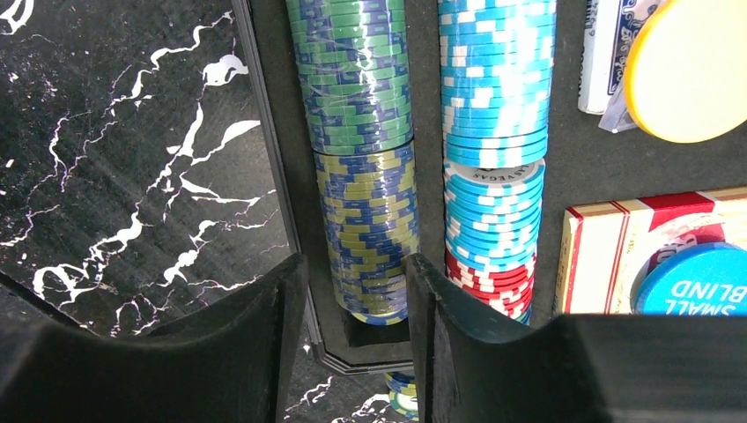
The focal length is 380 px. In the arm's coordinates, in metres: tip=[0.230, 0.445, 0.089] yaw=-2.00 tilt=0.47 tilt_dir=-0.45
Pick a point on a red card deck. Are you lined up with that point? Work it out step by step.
Red card deck: pixel (608, 256)
Where the gripper would land: (354, 257)
Gap right in the picture ≈ 0.110 m
Gap up in the picture ≈ -0.006 m
Picture right, in the arm's axes = (cos(yaw), sin(yaw)) = (cos(-2.00), sin(-2.00)) = (-0.416, -0.909)
Picture up, in the arm's axes = (-sin(yaw), cos(yaw)) = (0.909, -0.416)
Move = gap right × picture right + gap up × picture up = 0.110 × (-0.416, -0.909) + (-0.006) × (0.909, -0.416) = (-0.051, -0.097) m
Goal = tip + move = (0.230, 0.445) + (-0.051, -0.097) = (0.179, 0.348) m
Length of the move = √((-0.051)² + (-0.097)²) = 0.110 m
Lined up (within 0.02 m)? 0.110 ≥ 0.02, so no
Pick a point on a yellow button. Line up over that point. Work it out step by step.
Yellow button: pixel (696, 70)
Where the gripper would land: (354, 257)
Gap right in the picture ≈ 0.109 m
Gap up in the picture ≈ 0.070 m
Picture right, in the arm's axes = (cos(yaw), sin(yaw)) = (cos(-2.00), sin(-2.00)) = (-0.416, -0.909)
Picture up, in the arm's axes = (-sin(yaw), cos(yaw)) = (0.909, -0.416)
Move = gap right × picture right + gap up × picture up = 0.109 × (-0.416, -0.909) + 0.070 × (0.909, -0.416) = (0.018, -0.128) m
Goal = tip + move = (0.230, 0.445) + (0.018, -0.128) = (0.248, 0.317) m
Length of the move = √(0.018² + (-0.128)²) = 0.129 m
Lined up before moving (within 0.02 m)? 0.129 ≥ 0.02, so no
